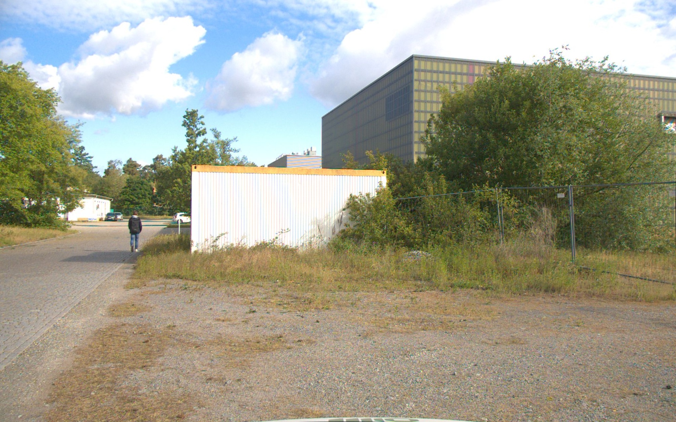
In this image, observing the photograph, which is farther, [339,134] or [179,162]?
[179,162]

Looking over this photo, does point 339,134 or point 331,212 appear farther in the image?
point 339,134

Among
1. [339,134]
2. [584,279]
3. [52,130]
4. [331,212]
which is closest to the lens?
[584,279]

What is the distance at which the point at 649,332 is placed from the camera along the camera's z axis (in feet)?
23.2

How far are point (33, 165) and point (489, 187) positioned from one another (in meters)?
26.7

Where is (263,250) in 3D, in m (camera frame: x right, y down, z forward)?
(-2.41, 1.23, 17.04)

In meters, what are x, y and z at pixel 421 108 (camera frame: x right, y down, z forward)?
(4.67, -5.67, 33.96)

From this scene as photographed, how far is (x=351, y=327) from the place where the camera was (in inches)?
293

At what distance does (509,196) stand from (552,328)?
12.2 metres

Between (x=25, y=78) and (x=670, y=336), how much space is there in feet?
117

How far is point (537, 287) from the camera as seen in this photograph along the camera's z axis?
10978mm

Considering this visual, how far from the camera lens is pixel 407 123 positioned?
34692mm

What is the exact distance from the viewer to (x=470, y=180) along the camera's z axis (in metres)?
21.2

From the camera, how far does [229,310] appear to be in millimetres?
8664

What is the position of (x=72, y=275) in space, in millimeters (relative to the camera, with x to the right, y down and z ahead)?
(-6581, 1582, 13821)

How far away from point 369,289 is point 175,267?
18.7ft

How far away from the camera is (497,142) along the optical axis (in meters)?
19.3

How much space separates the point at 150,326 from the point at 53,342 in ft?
4.07

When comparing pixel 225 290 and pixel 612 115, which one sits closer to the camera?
pixel 225 290

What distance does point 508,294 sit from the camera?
10.3 m

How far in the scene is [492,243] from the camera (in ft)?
50.6

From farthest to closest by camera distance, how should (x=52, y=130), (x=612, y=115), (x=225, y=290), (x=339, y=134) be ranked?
(x=339, y=134) → (x=52, y=130) → (x=612, y=115) → (x=225, y=290)

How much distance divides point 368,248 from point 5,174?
25.1 metres
